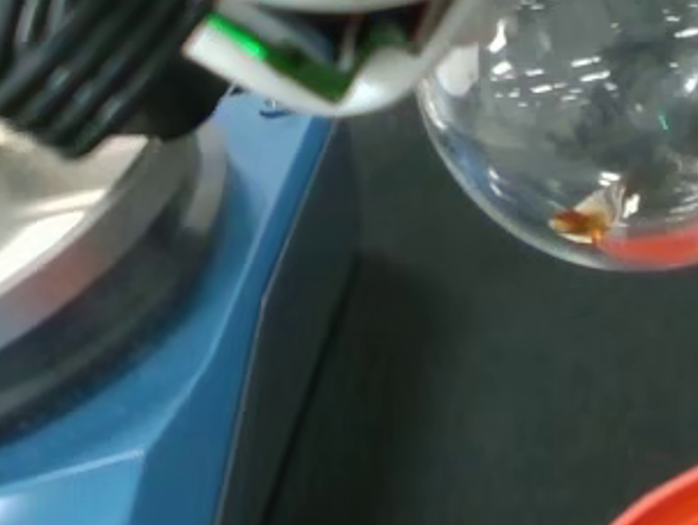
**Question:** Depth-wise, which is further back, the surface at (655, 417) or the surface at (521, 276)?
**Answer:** Probably the surface at (521, 276).

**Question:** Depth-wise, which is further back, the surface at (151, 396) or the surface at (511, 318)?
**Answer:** Probably the surface at (511, 318).

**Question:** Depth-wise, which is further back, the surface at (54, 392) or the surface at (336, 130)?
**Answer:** Probably the surface at (336, 130).

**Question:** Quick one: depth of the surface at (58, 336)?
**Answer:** About 320 millimetres.

